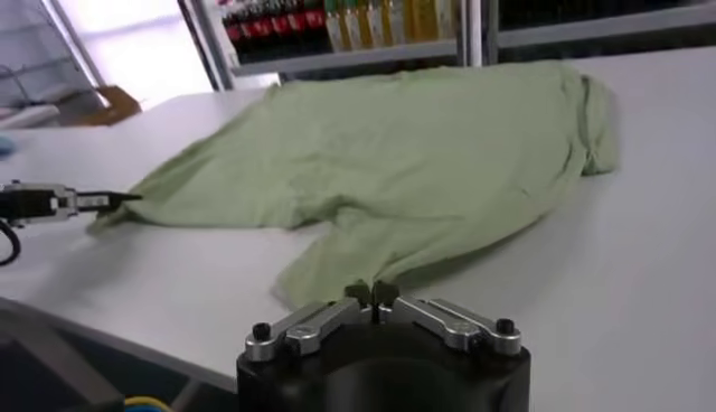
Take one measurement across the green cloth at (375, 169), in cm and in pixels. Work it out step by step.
Actual span ≈ 49.7 cm
Endpoints: (201, 227), (606, 94)
Apparent span = sqrt((606 - 201)^2 + (227 - 94)^2) = 426 px
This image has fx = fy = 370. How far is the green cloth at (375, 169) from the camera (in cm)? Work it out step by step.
Distance = focal length * actual span / apparent span = 370 * 49.7 / 426 = 43.2 cm
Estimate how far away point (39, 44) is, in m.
2.547
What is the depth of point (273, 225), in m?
0.380
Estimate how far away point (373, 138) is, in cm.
48.4
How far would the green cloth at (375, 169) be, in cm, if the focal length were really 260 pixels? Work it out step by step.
Distance = focal length * actual span / apparent span = 260 * 49.7 / 426 = 30.3 cm
